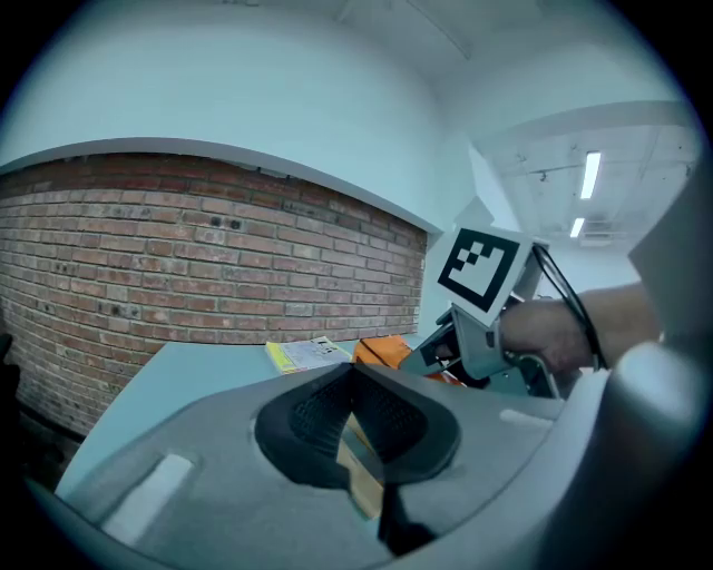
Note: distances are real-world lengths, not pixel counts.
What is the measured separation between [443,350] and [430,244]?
1.05 metres

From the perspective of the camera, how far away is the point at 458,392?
0.211ft

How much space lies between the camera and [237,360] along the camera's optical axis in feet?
1.44

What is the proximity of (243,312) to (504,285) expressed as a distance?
0.69 metres

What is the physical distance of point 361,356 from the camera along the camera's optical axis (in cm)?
23.5

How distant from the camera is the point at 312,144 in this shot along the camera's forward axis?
50.3 centimetres

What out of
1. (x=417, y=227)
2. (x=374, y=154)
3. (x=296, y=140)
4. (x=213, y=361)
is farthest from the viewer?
(x=417, y=227)

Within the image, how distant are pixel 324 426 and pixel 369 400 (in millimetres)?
29

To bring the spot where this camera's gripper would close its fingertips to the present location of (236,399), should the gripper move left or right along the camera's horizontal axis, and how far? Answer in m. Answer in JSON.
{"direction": "left", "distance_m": 0.059}

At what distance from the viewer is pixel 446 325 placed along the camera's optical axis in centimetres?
13.2

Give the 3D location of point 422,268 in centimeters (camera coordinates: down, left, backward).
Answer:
(-9.1, -46.2, -107.0)

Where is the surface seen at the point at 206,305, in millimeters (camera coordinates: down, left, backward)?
(82, 514, -478)

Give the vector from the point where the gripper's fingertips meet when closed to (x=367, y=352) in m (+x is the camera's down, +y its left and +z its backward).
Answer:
(0.049, -0.012, -0.123)

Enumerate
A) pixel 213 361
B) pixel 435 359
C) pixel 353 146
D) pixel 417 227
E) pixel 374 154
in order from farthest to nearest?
pixel 417 227 → pixel 374 154 → pixel 353 146 → pixel 213 361 → pixel 435 359

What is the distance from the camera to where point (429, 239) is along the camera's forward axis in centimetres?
105.4

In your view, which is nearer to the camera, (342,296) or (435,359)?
(435,359)

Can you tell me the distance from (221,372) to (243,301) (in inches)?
10.41

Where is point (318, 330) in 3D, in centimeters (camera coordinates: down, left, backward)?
(20.8, 15.3, -70.8)

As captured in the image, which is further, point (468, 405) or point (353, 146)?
point (353, 146)

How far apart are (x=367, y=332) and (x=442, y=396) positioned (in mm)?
815

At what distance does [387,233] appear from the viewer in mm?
884

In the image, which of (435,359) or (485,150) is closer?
(435,359)

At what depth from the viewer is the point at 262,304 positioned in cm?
58.4

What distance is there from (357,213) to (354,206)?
34 millimetres

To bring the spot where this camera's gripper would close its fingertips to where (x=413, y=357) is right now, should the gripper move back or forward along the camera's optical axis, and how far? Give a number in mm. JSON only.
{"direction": "forward", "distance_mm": 52}

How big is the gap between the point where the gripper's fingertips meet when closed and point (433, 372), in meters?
0.08

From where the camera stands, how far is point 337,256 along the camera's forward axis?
737mm
